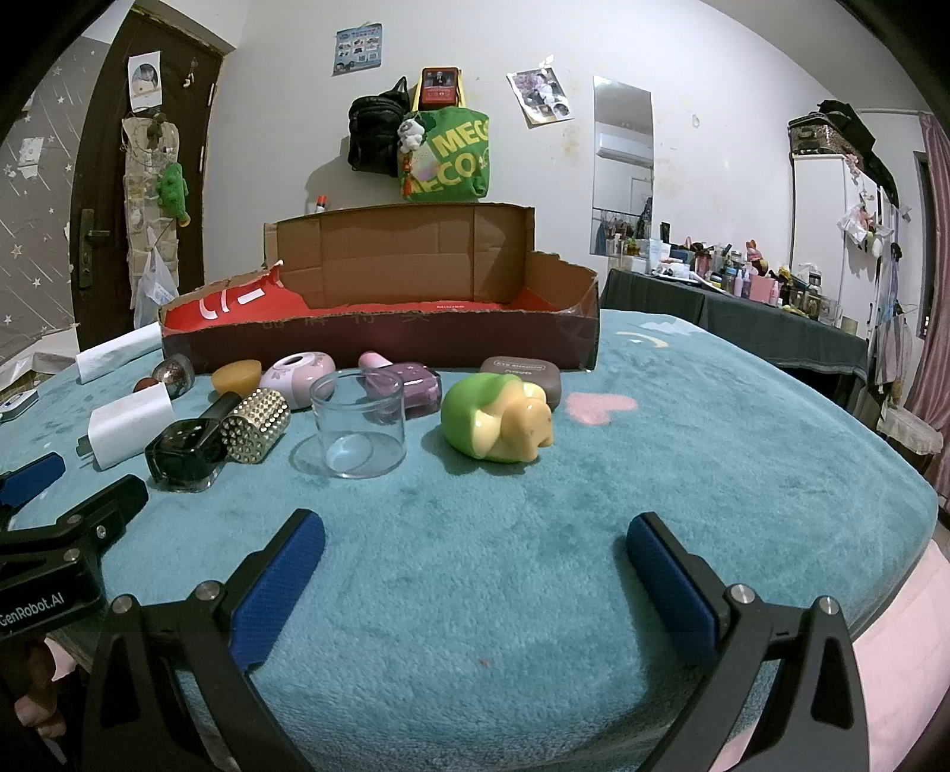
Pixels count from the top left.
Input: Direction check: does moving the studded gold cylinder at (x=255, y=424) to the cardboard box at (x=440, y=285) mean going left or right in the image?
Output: right
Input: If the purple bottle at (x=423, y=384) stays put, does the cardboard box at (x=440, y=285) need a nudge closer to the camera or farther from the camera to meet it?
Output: closer
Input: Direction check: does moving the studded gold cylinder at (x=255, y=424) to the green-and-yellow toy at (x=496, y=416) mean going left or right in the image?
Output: right
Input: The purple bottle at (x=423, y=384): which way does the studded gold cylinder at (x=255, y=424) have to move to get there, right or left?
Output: right
